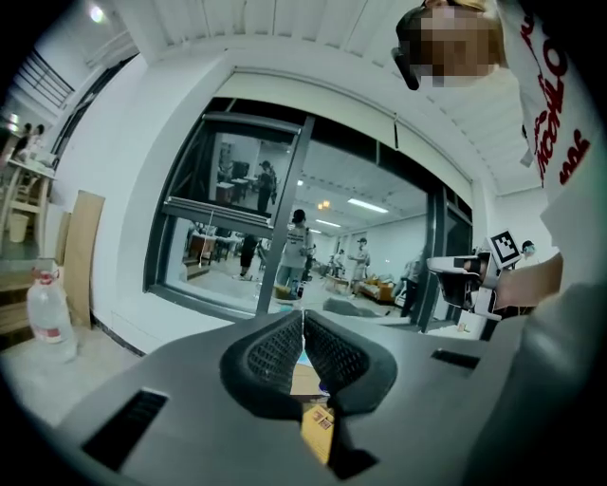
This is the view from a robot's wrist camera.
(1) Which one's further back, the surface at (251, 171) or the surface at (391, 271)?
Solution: the surface at (391, 271)
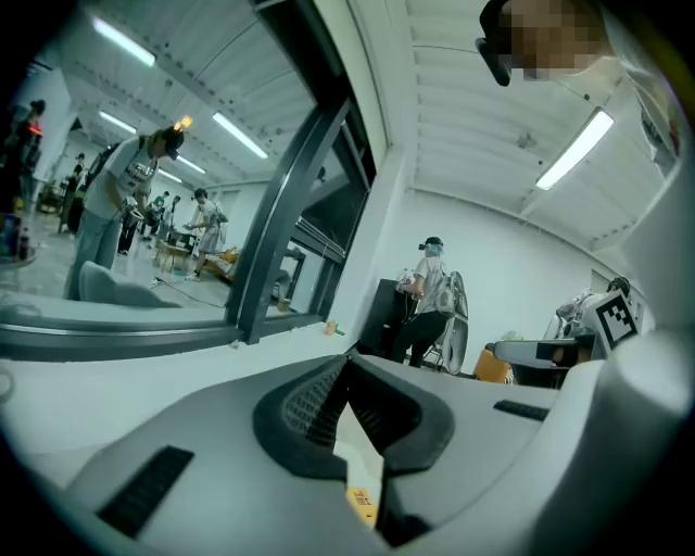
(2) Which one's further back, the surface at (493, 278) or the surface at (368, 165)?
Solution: the surface at (493, 278)
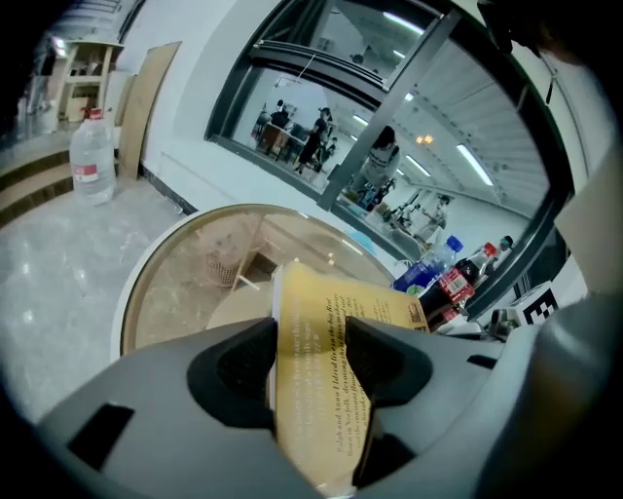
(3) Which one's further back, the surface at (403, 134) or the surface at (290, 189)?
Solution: the surface at (403, 134)
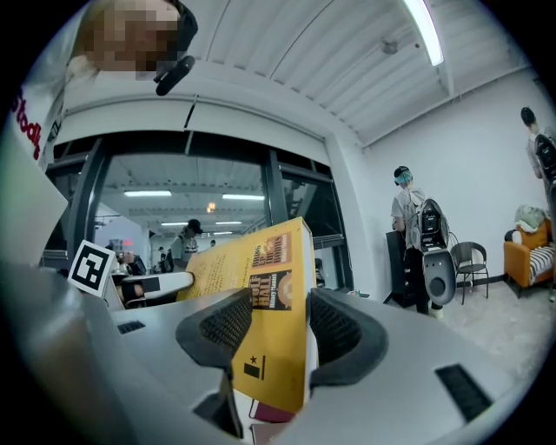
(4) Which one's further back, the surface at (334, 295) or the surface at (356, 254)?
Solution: the surface at (356, 254)
